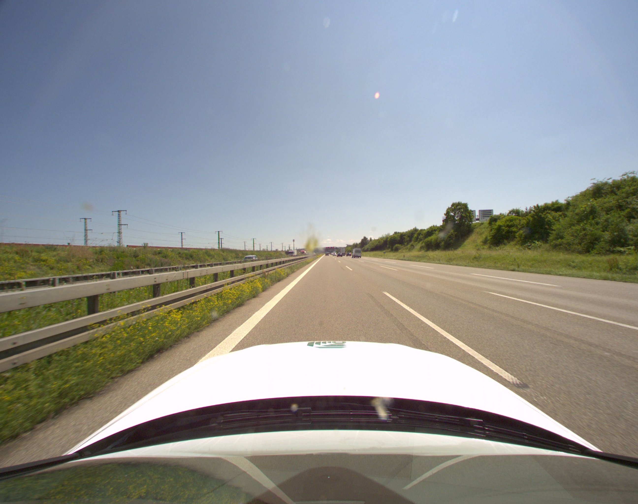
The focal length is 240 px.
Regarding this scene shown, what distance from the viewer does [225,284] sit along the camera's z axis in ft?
23.0

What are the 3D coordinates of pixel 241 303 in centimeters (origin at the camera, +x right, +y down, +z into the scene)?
(-243, 154, 707)

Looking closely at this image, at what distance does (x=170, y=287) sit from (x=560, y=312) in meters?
10.2

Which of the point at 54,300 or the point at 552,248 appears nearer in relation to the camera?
the point at 54,300

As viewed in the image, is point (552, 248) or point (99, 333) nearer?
point (99, 333)

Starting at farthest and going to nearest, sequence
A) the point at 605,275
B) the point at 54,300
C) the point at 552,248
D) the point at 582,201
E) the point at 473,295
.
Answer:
the point at 552,248, the point at 582,201, the point at 605,275, the point at 473,295, the point at 54,300

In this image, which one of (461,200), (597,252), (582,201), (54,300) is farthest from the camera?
(461,200)

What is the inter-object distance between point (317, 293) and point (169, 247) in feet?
179

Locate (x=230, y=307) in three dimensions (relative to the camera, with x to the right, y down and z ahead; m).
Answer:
(-2.38, 1.44, 6.12)

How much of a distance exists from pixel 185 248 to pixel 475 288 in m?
57.1

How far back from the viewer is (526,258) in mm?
21408

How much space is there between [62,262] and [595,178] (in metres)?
57.0

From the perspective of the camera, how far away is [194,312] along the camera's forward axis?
490 centimetres

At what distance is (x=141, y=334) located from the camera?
343cm

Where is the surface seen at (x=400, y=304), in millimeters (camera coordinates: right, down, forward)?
(2234, 1537, 6943)

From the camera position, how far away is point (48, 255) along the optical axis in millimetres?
25201

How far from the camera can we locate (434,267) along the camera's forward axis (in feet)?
73.5

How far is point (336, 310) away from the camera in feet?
20.9

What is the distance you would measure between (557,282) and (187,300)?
15354 millimetres

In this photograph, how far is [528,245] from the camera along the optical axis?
28.6m

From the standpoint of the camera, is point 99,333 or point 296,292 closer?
point 99,333

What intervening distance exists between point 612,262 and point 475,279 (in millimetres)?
9228

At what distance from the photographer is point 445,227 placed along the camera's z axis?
54.2 metres
